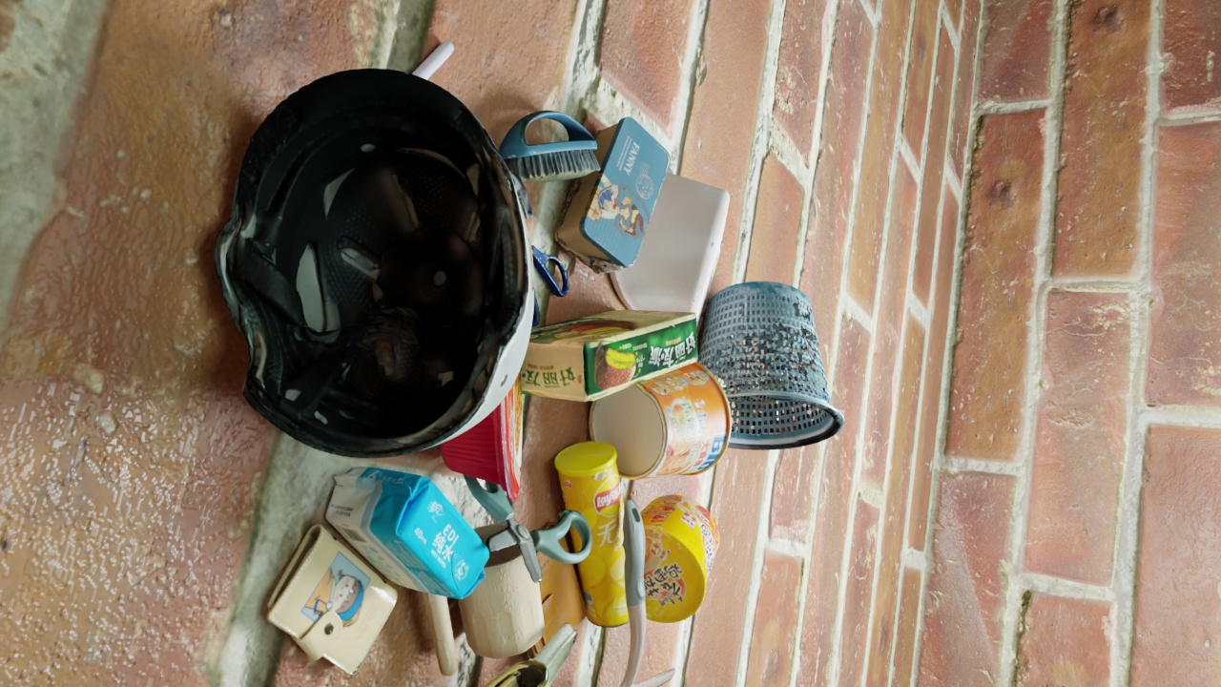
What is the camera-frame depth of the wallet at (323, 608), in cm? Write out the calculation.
Opposite edges: (359, 556), (302, 650)
Real size across the view: about 9.2 cm
Apparent size = sqrt((359 - 302)^2 + (650 - 556)^2) = 110 px
Focal length: about 880 px
Depth = focal length * real size / apparent size = 880 * 9.2 / 110 = 73.6 cm
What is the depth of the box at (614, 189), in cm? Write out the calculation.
Opposite edges: (644, 129), (587, 265)
Real size across the view: about 17.1 cm
Apparent size = sqrt((644 - 587)^2 + (265 - 129)^2) = 147 px
Depth = focal length * real size / apparent size = 880 * 17.1 / 147 = 102.4 cm
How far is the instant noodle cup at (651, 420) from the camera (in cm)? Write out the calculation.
Opposite edges: (589, 420), (731, 420)
Real size across the view: about 17.1 cm
Apparent size = 731 - 589 = 142 px
Depth = focal length * real size / apparent size = 880 * 17.1 / 142 = 106.0 cm
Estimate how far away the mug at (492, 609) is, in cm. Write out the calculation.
Opposite edges: (479, 527), (519, 655)
Real size across the view: about 12.9 cm
Apparent size = sqrt((519 - 479)^2 + (655 - 527)^2) = 134 px
Depth = focal length * real size / apparent size = 880 * 12.9 / 134 = 84.7 cm
